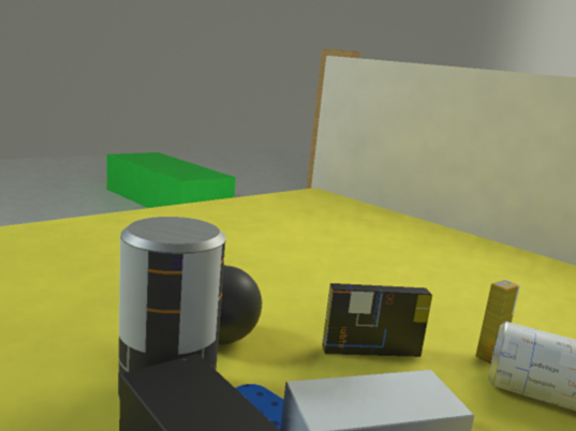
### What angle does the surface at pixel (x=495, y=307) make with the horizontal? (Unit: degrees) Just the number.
90

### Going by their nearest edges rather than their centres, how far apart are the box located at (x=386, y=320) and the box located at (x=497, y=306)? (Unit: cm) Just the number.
5.3

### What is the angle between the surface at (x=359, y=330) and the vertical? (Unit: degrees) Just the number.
0

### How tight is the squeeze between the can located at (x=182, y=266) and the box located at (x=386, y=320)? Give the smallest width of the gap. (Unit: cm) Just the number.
10.7

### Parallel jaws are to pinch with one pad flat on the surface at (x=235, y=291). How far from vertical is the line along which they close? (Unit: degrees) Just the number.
47

